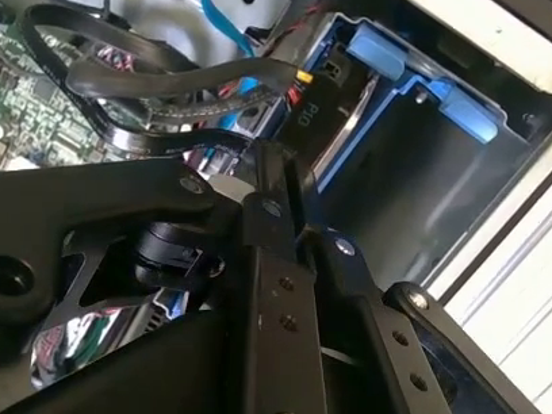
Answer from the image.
The camera's distance to the point at (202, 203) is greater than its distance to the point at (130, 383) by 0.040 meters.
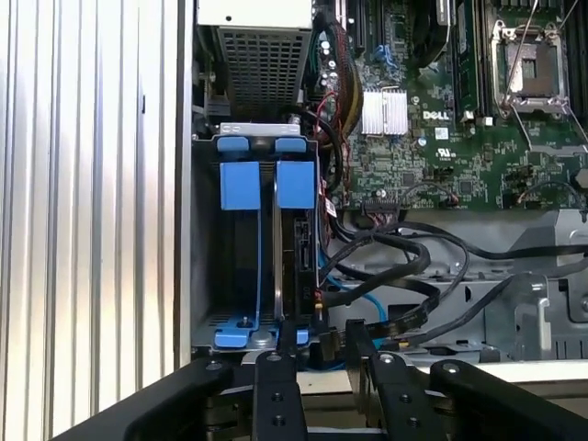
The camera's distance to the point at (560, 112) is greater than its distance to the disk located at (294, 184) by 0.157 meters.
